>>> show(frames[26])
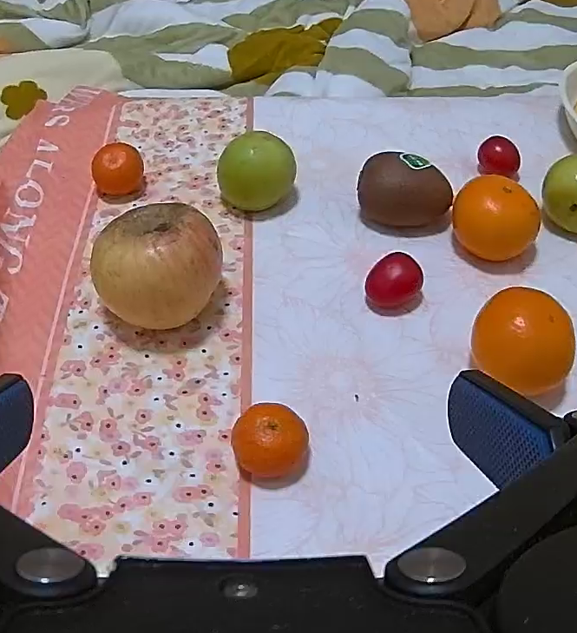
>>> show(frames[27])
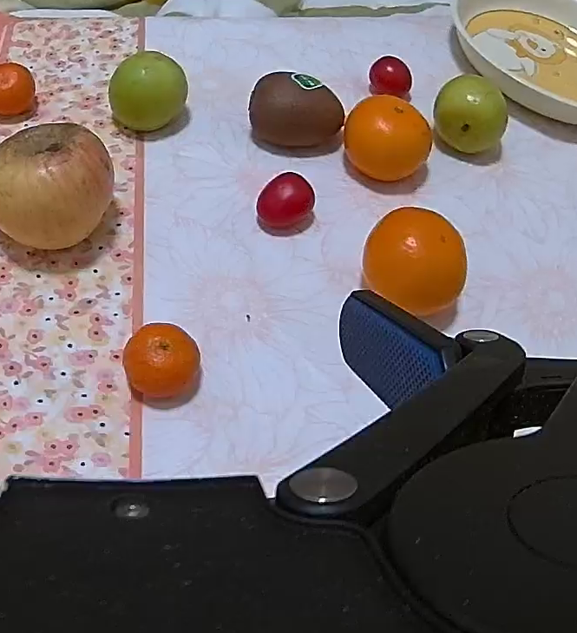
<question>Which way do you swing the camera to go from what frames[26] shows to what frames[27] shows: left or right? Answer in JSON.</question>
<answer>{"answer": "right"}</answer>
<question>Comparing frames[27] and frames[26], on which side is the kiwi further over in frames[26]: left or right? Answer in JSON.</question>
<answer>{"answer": "right"}</answer>
